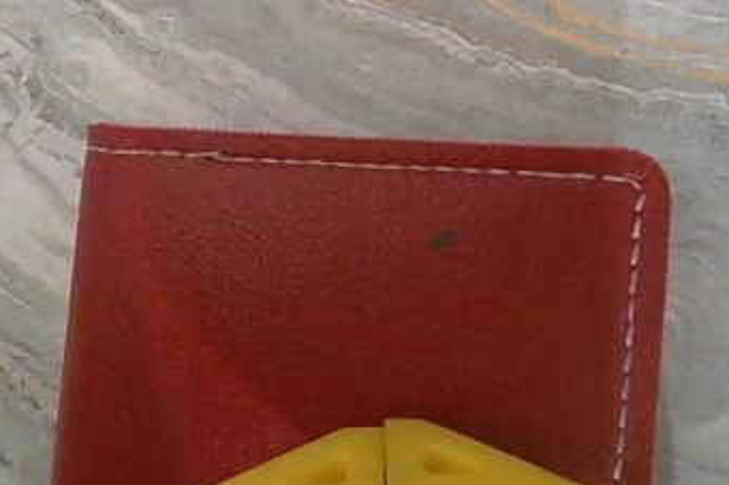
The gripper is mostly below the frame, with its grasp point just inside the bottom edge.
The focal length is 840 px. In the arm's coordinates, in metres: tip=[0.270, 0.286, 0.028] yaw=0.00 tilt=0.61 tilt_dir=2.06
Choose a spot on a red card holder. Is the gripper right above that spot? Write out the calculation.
Red card holder: pixel (351, 304)
Spot straight below the gripper: (424, 435)
Gap right in the picture ≈ -0.004 m
Gap up in the picture ≈ 0.019 m
Picture right, in the arm's axes = (cos(yaw), sin(yaw)) = (cos(0.00), sin(0.00)) = (1.000, 0.000)
Picture up, in the arm's axes = (-sin(yaw), cos(yaw)) = (0.000, 1.000)
Move = gap right × picture right + gap up × picture up = -0.004 × (1.000, 0.000) + 0.019 × (0.000, 1.000) = (-0.004, 0.019) m
New position = tip + move = (0.270, 0.286) + (-0.004, 0.019) = (0.266, 0.305) m
Distance to move = √((-0.004)² + 0.019²) = 0.019 m
Lined up (within 0.02 m)? 0.019 < 0.02, so yes
